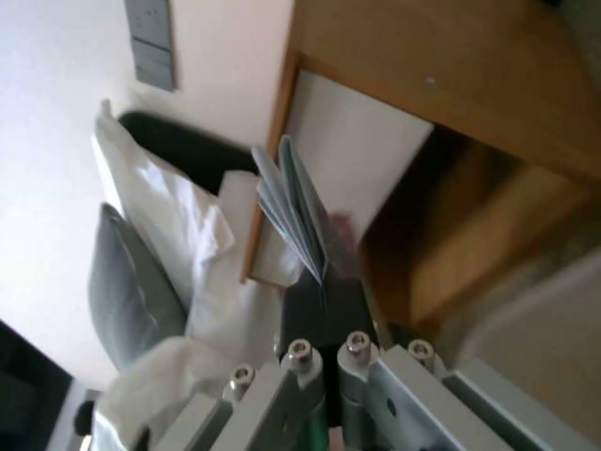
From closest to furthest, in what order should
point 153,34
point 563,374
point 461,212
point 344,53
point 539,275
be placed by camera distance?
1. point 344,53
2. point 563,374
3. point 539,275
4. point 461,212
5. point 153,34

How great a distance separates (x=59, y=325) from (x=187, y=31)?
209.4 cm

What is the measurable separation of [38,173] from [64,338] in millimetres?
1460

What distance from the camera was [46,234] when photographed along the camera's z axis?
129.9 centimetres

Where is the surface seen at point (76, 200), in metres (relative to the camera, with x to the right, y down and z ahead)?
(-0.811, -0.071, 1.091)

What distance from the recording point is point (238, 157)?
816mm

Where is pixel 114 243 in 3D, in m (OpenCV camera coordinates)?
(-0.431, 0.030, 0.697)

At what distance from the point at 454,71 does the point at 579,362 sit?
0.330m

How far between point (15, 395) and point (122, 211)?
14.962 feet

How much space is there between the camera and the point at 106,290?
2.291 feet

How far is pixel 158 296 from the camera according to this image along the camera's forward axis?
0.712 m

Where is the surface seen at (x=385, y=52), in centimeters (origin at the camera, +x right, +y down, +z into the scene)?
(8.9, -13.7, 32.0)

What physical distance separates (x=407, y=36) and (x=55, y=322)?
249.7cm

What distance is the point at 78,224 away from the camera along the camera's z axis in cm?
121.0

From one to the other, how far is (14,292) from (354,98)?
2.319 m

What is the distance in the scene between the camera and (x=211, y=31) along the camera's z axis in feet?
2.054

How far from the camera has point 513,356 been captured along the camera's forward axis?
19.24 inches

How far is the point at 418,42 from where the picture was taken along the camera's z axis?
34.7cm

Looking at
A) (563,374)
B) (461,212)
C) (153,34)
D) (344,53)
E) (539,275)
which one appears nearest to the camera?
(344,53)

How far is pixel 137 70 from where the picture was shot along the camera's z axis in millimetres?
702

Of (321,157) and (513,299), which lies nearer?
(321,157)

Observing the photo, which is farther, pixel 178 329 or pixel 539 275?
pixel 178 329

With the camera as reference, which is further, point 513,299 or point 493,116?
point 513,299
